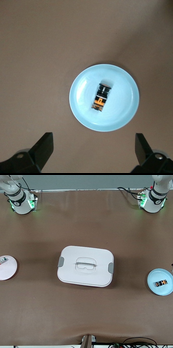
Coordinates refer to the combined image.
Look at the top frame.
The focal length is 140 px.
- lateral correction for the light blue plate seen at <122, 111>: right
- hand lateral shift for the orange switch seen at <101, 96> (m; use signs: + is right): 0.006
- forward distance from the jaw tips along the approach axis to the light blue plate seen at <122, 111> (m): 0.226
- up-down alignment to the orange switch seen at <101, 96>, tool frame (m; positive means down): -0.025
